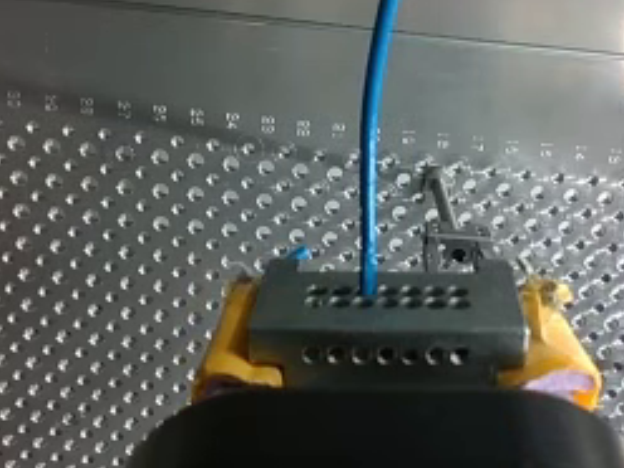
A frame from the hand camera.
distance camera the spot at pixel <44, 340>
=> Roughly 492 millimetres from the viewpoint.
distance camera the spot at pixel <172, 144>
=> Roughly 472 millimetres from the viewpoint.
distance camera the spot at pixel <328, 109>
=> Roughly 457 millimetres from the viewpoint.
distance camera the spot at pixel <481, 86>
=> Roughly 443 millimetres from the viewpoint.
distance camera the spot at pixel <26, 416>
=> Roughly 514 millimetres from the viewpoint.
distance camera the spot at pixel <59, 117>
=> Roughly 473 millimetres from the viewpoint.
